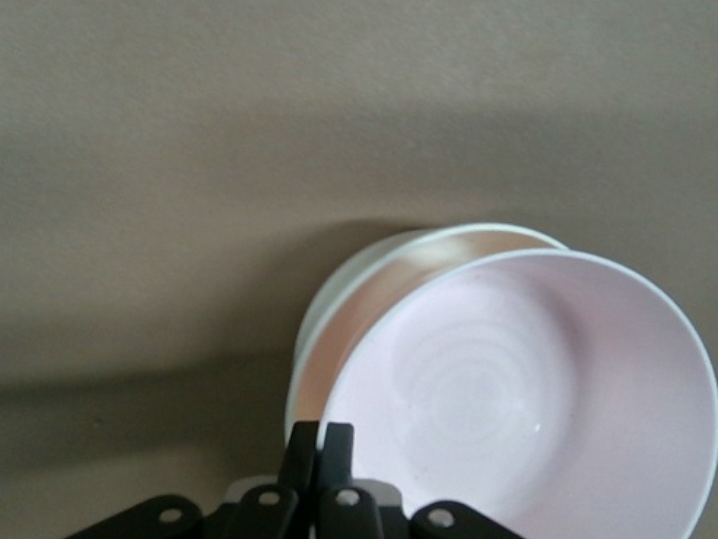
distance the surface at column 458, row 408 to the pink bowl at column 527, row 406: 2 cm
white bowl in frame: yes
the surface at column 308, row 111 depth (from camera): 19 cm
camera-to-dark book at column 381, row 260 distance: dark book not found
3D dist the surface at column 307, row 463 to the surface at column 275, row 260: 8 cm
